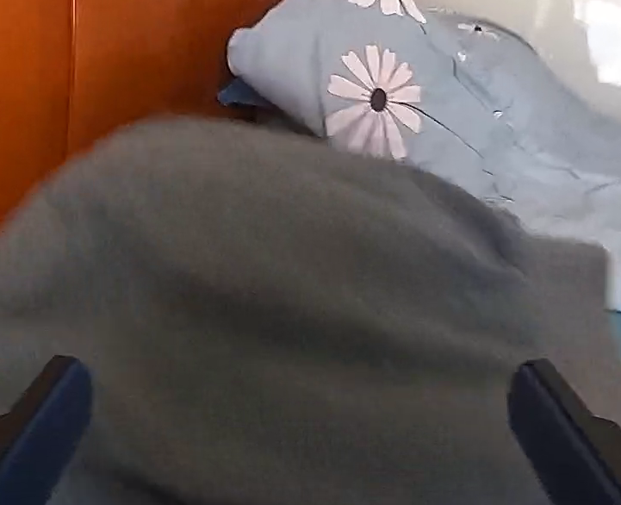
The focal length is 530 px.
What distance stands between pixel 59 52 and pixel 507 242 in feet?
1.335

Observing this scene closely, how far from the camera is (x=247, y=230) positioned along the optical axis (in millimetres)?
172

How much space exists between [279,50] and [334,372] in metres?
0.497

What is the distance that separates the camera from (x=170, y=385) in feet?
0.473

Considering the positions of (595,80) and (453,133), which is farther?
(595,80)

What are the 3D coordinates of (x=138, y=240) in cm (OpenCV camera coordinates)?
(-5.7, -0.4, 16.8)

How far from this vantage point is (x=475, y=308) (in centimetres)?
16.8

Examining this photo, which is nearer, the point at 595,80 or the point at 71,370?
the point at 71,370

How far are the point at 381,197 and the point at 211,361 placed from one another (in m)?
0.082

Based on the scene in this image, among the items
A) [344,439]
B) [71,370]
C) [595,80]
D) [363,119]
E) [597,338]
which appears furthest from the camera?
[595,80]

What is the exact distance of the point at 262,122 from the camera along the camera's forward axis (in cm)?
72.0

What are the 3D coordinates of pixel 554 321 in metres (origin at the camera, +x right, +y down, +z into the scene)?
(0.084, 0.025, 0.168)

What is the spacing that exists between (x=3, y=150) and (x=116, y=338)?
0.329 m

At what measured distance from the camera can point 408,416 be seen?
14.5 cm

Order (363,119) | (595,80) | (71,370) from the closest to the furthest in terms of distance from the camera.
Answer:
(71,370)
(363,119)
(595,80)

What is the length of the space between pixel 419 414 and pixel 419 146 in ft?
1.631

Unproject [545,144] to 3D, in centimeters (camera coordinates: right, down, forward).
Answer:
(43.0, -18.9, 88.3)

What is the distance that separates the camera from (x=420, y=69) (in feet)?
2.127

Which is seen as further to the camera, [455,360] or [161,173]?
[161,173]

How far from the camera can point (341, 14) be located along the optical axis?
0.627 m

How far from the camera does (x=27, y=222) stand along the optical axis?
162mm

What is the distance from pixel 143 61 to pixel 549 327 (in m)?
0.496

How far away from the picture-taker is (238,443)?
13.8cm
